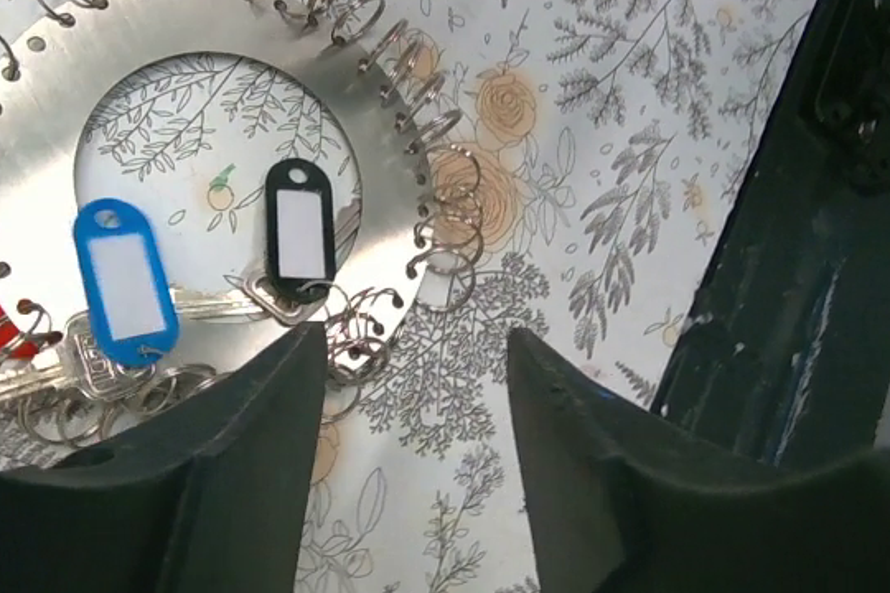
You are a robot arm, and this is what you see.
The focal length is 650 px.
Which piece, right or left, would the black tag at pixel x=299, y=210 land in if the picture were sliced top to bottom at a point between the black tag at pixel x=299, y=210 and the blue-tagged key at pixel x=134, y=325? Right.
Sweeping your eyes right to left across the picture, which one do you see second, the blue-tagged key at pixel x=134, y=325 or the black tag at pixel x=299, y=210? The blue-tagged key.
